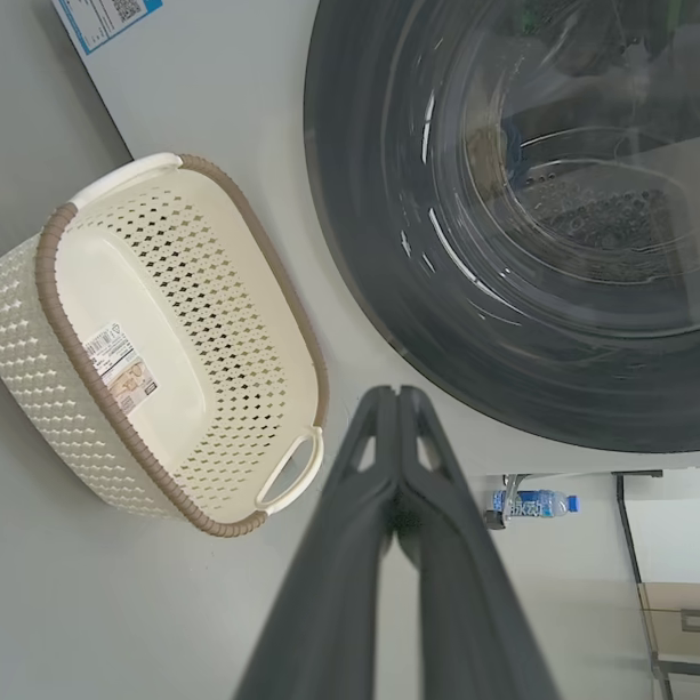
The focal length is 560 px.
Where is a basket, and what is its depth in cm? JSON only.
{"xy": [144, 334], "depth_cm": 55.5}
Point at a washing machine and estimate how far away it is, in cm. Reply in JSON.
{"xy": [682, 174], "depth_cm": 41.0}
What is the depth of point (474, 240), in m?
0.48
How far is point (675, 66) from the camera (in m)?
0.38
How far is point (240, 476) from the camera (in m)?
0.51
